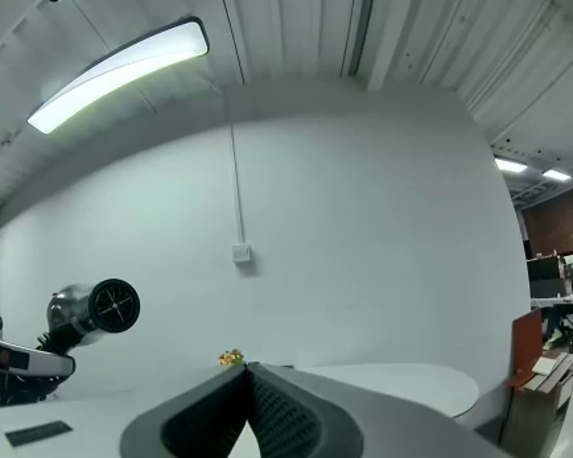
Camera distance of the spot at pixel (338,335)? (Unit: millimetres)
849 millimetres
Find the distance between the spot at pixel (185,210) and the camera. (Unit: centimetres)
100.3 centimetres
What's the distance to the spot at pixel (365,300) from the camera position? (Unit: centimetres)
90.4 centimetres
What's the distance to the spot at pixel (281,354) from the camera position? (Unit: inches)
31.9 inches
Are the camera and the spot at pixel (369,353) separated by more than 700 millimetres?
Yes
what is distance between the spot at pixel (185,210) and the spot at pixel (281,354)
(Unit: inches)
35.2 inches
